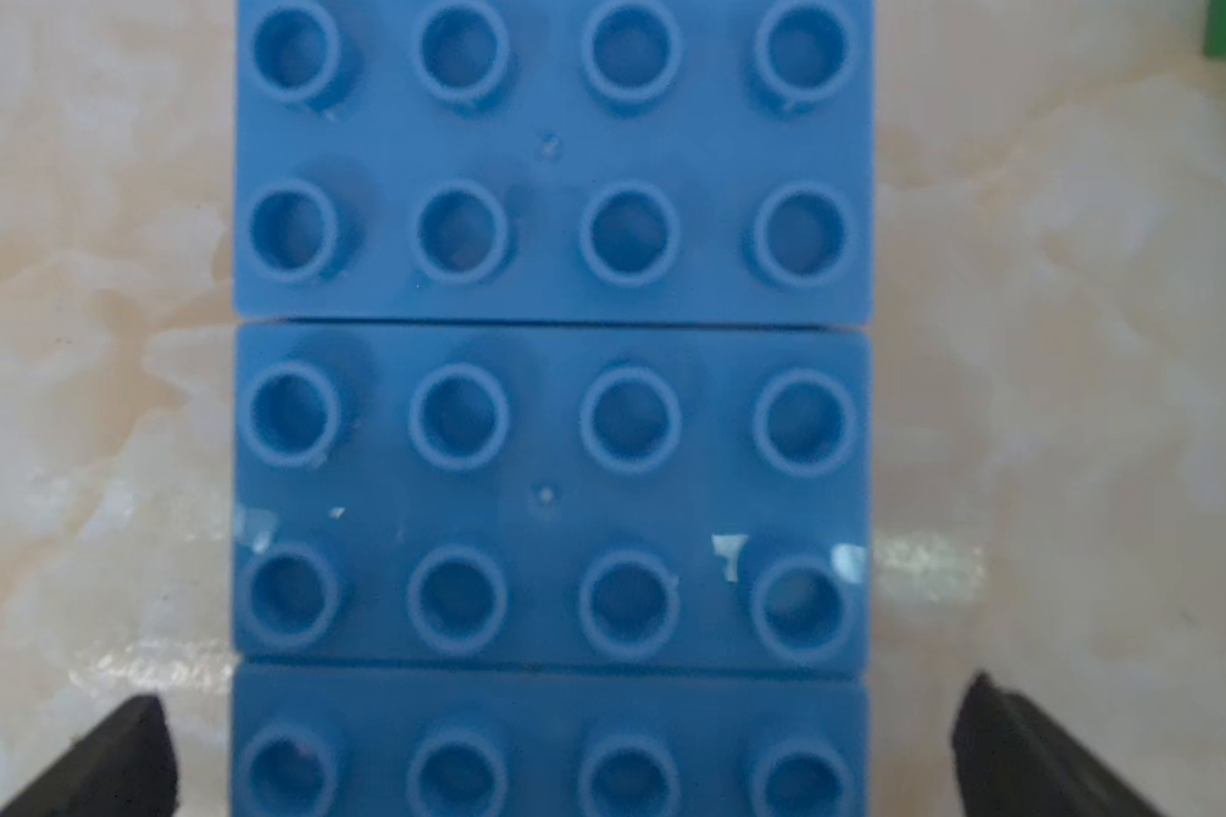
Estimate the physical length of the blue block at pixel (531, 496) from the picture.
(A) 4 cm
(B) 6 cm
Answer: B
